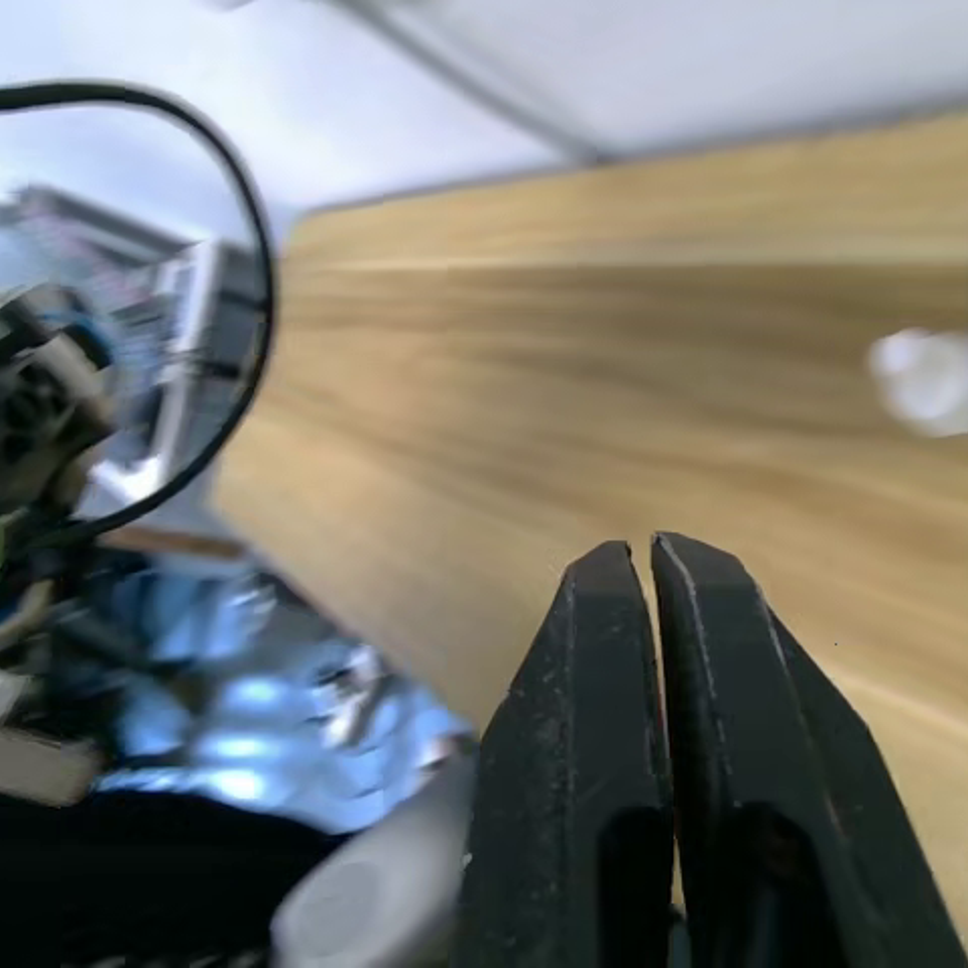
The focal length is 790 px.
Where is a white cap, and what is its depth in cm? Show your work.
Position in the image: (936, 378)
Opposite edges: (936, 333), (936, 434)
Apparent span = 434 - 333 = 101 px
Actual span ~ 3.1 cm
Depth = focal length * actual span / apparent span = 790 * 3.1 / 101 = 24.2 cm
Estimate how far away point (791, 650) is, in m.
0.073
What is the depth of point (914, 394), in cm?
22.9
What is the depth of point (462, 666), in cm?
38.6
